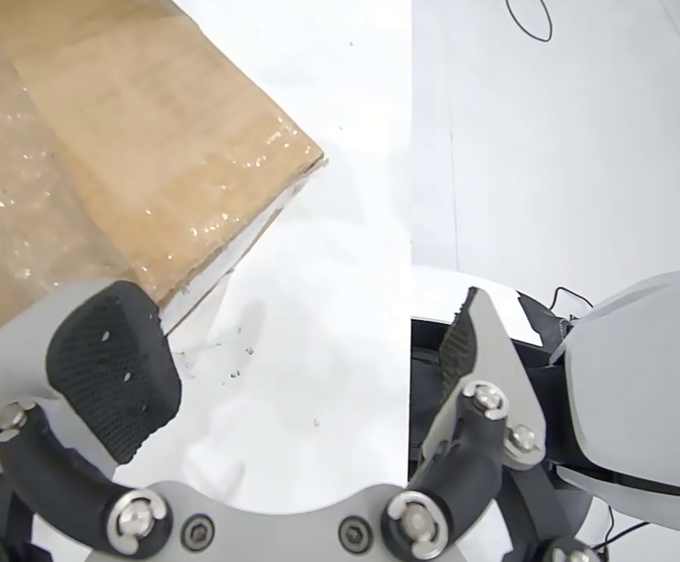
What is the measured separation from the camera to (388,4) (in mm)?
509

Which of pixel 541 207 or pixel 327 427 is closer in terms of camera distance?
pixel 327 427

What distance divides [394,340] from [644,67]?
11.652 ft

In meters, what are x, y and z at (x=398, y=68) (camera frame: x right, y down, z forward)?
(0.073, -0.265, 0.476)

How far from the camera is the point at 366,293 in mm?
358

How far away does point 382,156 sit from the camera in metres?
0.417

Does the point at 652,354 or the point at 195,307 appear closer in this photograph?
the point at 195,307

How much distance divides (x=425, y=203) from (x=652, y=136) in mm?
1997

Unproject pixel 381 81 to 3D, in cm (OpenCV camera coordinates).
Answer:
(4.9, -23.8, 45.3)

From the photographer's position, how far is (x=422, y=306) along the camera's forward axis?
0.810m

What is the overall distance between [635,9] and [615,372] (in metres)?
4.176

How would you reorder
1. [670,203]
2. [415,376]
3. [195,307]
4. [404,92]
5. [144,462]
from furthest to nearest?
[670,203]
[415,376]
[404,92]
[195,307]
[144,462]

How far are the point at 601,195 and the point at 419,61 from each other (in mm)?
1112

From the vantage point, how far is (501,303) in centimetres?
93.1

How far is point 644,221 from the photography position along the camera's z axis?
6.931 feet

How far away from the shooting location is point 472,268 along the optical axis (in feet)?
4.722

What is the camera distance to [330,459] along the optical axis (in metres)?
0.300

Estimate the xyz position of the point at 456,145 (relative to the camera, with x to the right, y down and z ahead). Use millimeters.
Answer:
(468, -551, 1599)

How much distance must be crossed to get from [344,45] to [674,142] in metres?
3.110

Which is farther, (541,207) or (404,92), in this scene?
(541,207)

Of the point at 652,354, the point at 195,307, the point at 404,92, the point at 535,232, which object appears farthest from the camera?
the point at 535,232

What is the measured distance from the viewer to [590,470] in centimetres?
49.2

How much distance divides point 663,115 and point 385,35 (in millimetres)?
3116
